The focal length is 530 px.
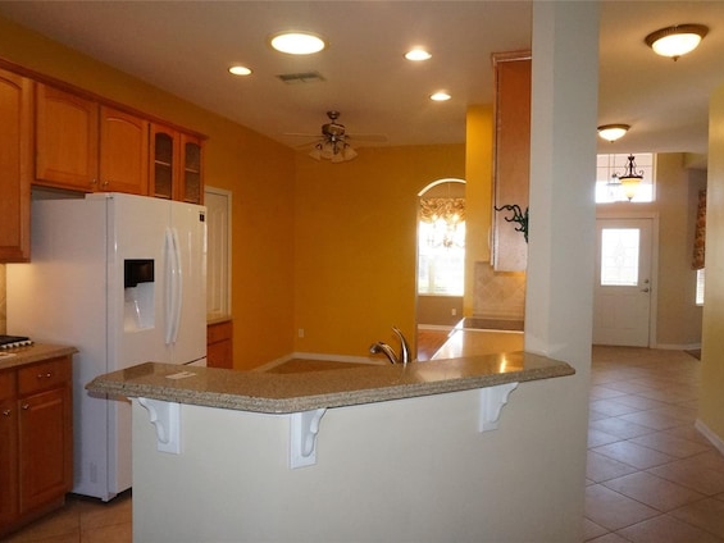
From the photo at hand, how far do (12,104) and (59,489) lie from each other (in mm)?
2079

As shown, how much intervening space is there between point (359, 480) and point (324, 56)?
9.19 ft

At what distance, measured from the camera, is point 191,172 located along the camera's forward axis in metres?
4.21

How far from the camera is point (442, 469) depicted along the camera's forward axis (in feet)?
5.95

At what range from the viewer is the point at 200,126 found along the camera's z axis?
4838 millimetres

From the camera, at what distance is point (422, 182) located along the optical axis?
20.8ft

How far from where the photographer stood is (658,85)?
394 cm

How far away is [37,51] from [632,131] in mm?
5167

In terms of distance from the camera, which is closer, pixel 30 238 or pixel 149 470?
pixel 149 470

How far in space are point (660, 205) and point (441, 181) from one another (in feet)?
12.6

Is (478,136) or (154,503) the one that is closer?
(154,503)

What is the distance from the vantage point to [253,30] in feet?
10.1

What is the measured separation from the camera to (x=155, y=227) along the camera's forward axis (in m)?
3.25

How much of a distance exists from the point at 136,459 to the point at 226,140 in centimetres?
406

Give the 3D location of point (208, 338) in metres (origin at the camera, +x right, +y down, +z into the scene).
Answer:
(-1.34, 0.59, 4.62)

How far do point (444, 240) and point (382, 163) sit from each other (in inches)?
161

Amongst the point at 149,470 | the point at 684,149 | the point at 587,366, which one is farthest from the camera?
the point at 684,149

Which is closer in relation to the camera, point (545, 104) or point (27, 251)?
point (545, 104)

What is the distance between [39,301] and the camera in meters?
3.08

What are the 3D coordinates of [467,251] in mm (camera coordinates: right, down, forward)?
(868, -164, 4394)

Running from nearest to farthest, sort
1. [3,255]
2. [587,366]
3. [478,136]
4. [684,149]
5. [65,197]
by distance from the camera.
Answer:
[587,366]
[3,255]
[65,197]
[478,136]
[684,149]

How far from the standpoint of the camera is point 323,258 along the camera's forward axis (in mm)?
6725

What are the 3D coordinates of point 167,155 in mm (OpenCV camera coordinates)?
(-1447, -861, 3938)
